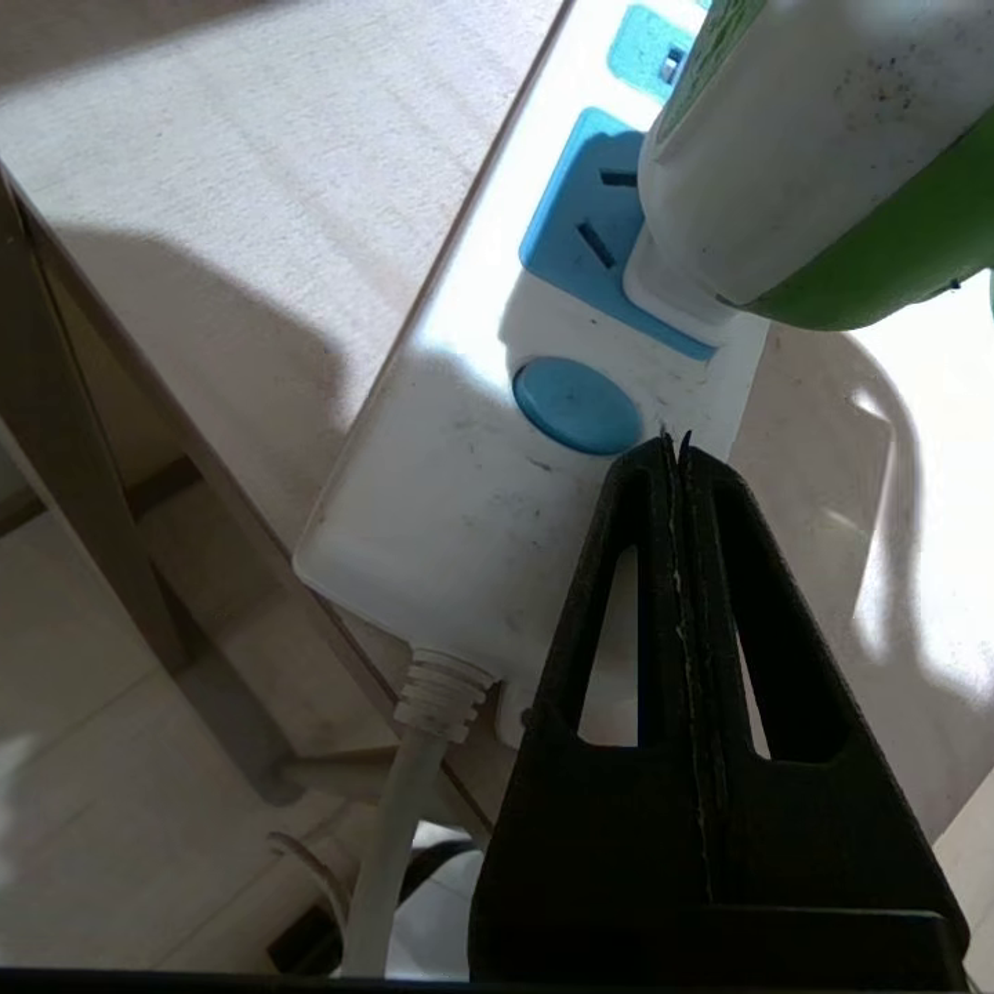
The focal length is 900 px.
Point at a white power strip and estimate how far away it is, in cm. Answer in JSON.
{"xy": [439, 547], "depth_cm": 12.9}
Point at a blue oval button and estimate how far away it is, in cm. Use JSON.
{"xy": [580, 409], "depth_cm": 13.7}
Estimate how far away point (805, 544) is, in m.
0.20
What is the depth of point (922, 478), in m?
0.22
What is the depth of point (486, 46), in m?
0.19
